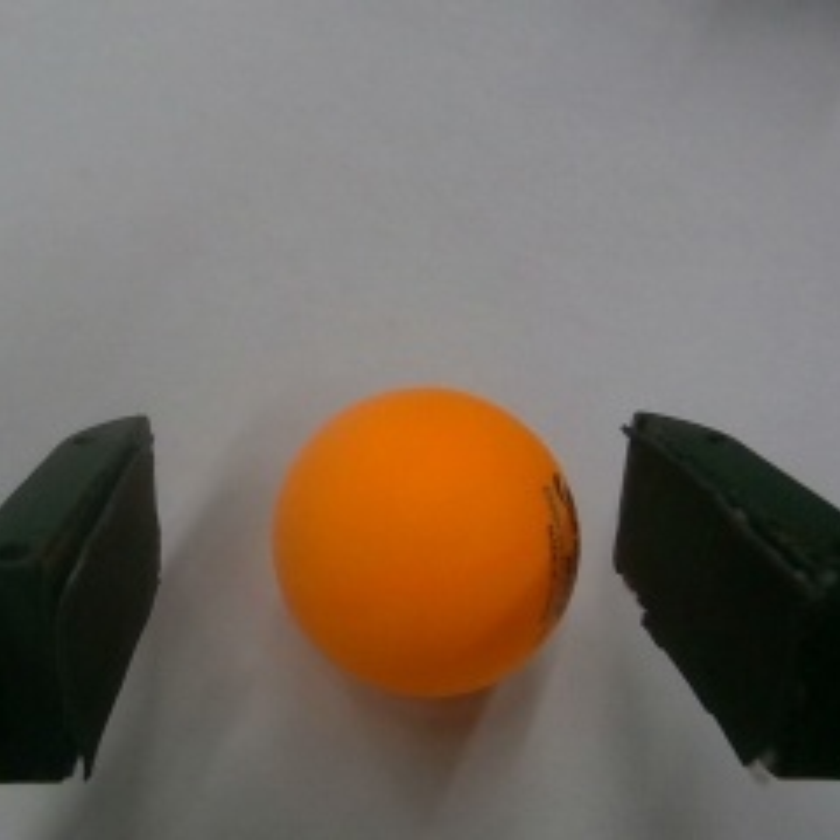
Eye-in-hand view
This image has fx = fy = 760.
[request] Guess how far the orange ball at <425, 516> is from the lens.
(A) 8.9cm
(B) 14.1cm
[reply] (A) 8.9cm
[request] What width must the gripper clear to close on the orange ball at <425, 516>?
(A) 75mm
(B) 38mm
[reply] (B) 38mm
